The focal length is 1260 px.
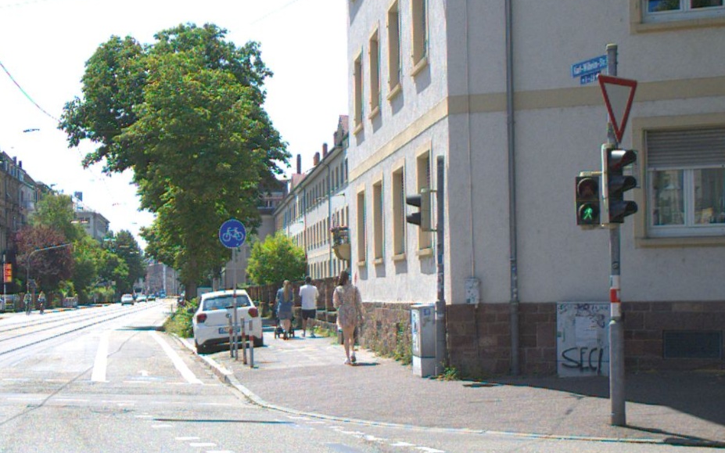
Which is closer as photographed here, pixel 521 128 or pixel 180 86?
pixel 521 128

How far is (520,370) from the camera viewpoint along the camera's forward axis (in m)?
19.2

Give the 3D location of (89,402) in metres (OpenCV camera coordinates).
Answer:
(-3.84, 2.36, 17.45)

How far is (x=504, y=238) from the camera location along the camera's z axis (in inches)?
769

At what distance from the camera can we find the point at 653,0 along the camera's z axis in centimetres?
1958

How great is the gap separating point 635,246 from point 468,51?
3749mm

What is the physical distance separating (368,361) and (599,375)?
6183mm

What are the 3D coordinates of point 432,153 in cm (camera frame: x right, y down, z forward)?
(113, -113, 2098)

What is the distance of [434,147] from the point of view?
68.2ft

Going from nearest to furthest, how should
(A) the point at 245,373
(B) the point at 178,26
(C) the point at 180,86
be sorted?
(A) the point at 245,373, (C) the point at 180,86, (B) the point at 178,26

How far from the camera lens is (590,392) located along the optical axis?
1714cm

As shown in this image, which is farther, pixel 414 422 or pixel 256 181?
pixel 256 181

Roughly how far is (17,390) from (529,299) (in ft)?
26.3

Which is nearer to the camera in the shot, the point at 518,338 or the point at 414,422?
the point at 414,422

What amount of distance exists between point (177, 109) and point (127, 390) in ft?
94.1

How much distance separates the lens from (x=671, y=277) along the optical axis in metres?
19.0

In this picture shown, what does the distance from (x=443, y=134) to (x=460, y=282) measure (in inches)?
89.2

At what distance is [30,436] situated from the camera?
13.1 metres

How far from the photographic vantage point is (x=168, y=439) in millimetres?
12905

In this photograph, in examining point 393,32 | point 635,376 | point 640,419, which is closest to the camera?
point 640,419

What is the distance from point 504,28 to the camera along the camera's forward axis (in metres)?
19.6

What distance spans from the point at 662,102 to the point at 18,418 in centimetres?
1026

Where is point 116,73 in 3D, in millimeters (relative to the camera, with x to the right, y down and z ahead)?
(-10943, -6516, 55799)
